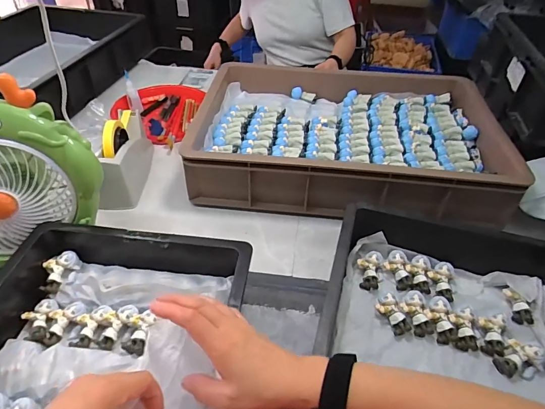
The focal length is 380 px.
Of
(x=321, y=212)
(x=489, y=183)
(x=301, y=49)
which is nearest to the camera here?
(x=489, y=183)

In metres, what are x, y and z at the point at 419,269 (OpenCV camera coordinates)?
(0.219, 0.097, 0.565)

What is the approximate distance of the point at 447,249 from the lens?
22.08 inches

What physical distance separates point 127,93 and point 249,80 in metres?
0.290

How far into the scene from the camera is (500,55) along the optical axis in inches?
30.94

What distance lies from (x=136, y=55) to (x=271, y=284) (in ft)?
2.978

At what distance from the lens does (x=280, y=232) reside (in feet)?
2.153

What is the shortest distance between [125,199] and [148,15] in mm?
1821

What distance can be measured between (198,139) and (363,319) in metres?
0.414

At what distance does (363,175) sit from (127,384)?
1.514 ft

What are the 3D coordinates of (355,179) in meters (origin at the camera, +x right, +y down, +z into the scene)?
(0.137, -0.042, 0.629)

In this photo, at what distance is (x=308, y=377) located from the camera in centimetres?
32.1

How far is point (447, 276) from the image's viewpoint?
554 millimetres

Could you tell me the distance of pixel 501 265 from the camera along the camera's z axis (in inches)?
20.98

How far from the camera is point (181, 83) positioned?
1.058 meters

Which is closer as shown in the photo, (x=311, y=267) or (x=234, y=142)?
(x=311, y=267)

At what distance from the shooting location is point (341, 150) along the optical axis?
2.353 ft

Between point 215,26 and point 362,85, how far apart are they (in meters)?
1.479

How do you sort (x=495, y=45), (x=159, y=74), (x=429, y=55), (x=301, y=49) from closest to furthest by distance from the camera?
(x=495, y=45) → (x=159, y=74) → (x=301, y=49) → (x=429, y=55)

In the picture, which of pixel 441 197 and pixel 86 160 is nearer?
pixel 86 160

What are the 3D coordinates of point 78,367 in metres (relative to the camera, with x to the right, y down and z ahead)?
(-0.224, 0.189, 0.432)

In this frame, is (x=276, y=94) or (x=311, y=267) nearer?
(x=311, y=267)

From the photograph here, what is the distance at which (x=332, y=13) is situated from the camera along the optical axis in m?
1.121
